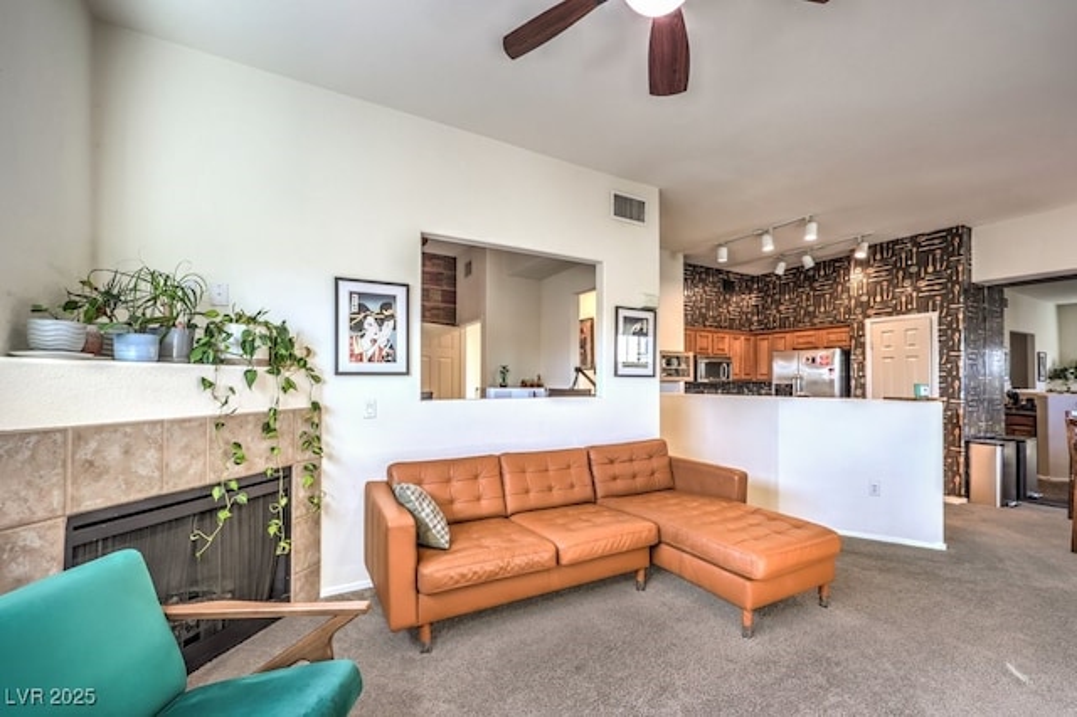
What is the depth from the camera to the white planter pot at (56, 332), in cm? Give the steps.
Edge pixels: (26, 333), (86, 336)
Actual size across the view ≈ 22.1 cm
Apparent size = √((86 - 26)² + (336 - 333)²) = 60 px
Focal length ≈ 480 px
Depth = focal length × actual size / apparent size = 480 × 22.1 / 60 = 176.8 cm
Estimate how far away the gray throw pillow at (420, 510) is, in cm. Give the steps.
Edge pixels: (407, 482), (441, 550)
Actual size across the view ≈ 38.4 cm
Apparent size = √((441 - 407)² + (550 - 482)²) = 76 px
Depth = focal length × actual size / apparent size = 480 × 38.4 / 76 = 242.5 cm
